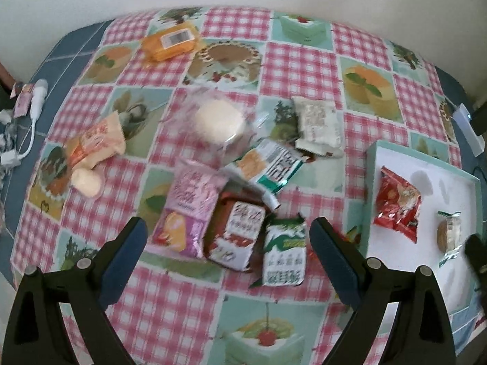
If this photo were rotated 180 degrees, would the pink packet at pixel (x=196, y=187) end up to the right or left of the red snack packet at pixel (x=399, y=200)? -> right
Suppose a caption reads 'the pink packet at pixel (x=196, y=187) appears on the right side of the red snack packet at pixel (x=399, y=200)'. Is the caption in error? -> yes
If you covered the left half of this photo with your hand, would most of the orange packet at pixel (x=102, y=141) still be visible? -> no
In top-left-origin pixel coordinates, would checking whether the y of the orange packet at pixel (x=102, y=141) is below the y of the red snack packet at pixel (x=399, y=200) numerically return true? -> yes
